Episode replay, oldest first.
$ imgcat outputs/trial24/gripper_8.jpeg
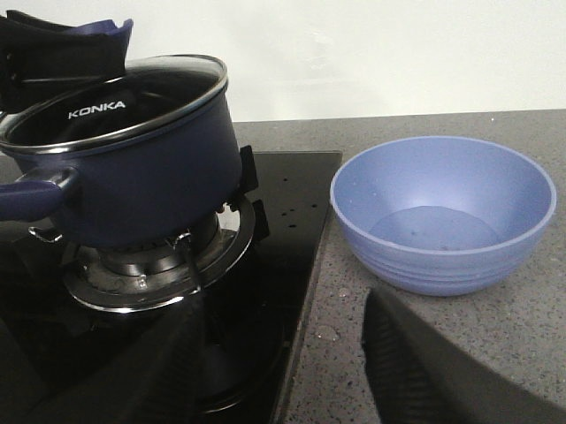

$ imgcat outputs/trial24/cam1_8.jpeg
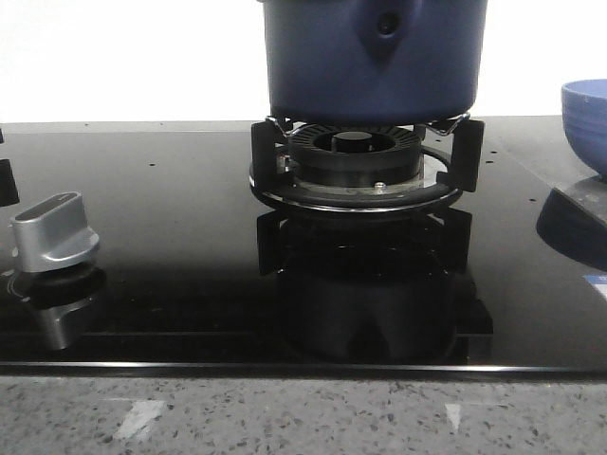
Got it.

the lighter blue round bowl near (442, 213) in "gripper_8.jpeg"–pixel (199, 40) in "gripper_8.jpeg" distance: 38.6 cm.
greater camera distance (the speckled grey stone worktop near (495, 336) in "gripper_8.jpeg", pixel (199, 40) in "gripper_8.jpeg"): Pixel (199, 40) in "gripper_8.jpeg".
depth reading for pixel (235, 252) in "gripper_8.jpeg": 37.8 cm.
